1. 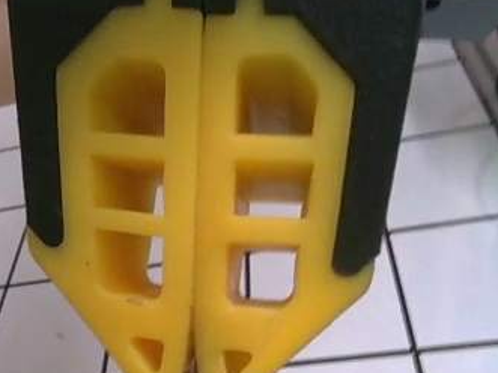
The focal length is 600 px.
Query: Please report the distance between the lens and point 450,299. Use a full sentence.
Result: In camera coordinates, point 450,299 has a depth of 38.1 cm.
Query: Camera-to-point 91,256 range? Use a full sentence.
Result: The distance from the camera to point 91,256 comes out to 8.6 cm.
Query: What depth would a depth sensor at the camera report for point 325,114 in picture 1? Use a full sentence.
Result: Relative to the camera, point 325,114 in picture 1 sits at a depth of 8.0 cm.
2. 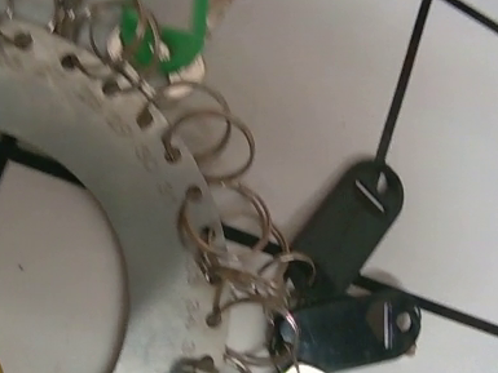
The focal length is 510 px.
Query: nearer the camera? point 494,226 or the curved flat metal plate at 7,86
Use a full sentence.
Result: Of point 494,226 and the curved flat metal plate at 7,86, the one in front from the camera's view is the curved flat metal plate at 7,86.
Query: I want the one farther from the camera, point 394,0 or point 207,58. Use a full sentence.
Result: Between point 394,0 and point 207,58, the greater distance from the camera belongs to point 394,0.
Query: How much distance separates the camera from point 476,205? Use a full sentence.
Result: Point 476,205 is at a depth of 17.2 cm.
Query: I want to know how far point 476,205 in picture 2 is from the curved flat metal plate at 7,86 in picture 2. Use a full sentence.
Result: The estimated distance from the curved flat metal plate at 7,86 in picture 2 to point 476,205 in picture 2 is 14.8 cm.
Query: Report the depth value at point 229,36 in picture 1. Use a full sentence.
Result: Relative to the camera, point 229,36 in picture 1 sits at a depth of 7.9 cm.
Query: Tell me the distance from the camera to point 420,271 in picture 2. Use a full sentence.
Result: Point 420,271 in picture 2 has a depth from the camera of 16.3 cm.
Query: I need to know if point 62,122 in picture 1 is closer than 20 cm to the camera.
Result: Yes
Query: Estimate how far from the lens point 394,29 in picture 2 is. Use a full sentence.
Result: The distance between the lens and point 394,29 in picture 2 is 16.5 cm.
